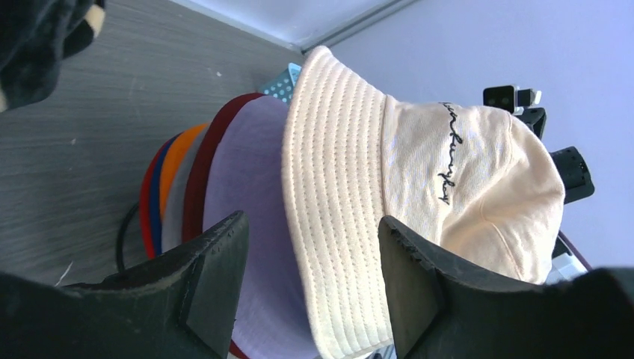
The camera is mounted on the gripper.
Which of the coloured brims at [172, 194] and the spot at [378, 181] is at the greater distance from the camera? coloured brims at [172, 194]
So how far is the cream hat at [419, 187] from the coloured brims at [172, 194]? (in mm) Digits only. 164
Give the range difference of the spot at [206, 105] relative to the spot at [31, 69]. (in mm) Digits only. 248
